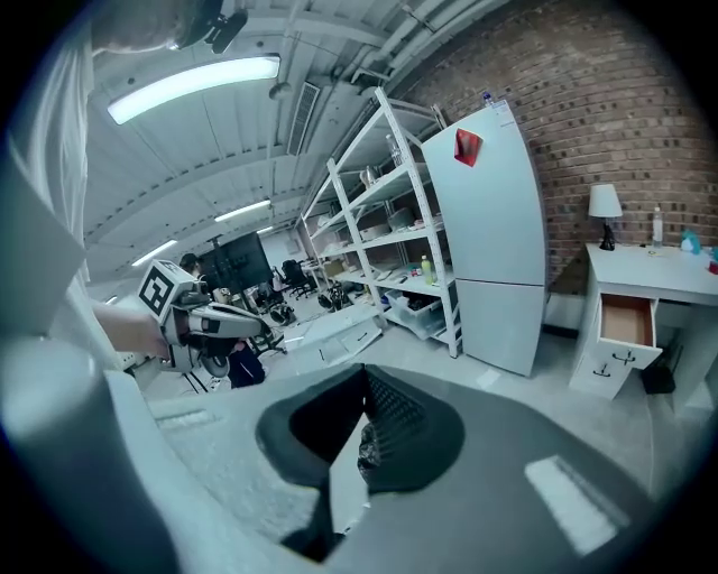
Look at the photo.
Quick check: how far is the spot at pixel column 227, row 213 from the spot at pixel column 482, row 322? (Unit: m)
4.32 meters
Camera distance of the spot at pixel column 227, row 213? (Unit: m)
2.78 meters
the spot at pixel column 264, row 312 or the spot at pixel column 258, row 187 nearer to camera
the spot at pixel column 258, row 187
Tell me how far into the scene the spot at pixel column 211, row 271 sits, measured from the camera. (Unit: m)
1.89 meters
which one is more distant the spot at pixel column 482, row 322 or the spot at pixel column 251, row 248
the spot at pixel column 251, row 248
How far apart, point to point, are the spot at pixel column 251, row 248 and the spot at pixel column 211, row 271? (Unit: m)
0.68 meters
Now find how far the spot at pixel column 258, row 187 is from the spot at pixel column 369, row 330. (Unit: m)
3.71 meters
Estimate the camera's range to the spot at pixel column 369, row 330. (Unit: m)
1.78 meters
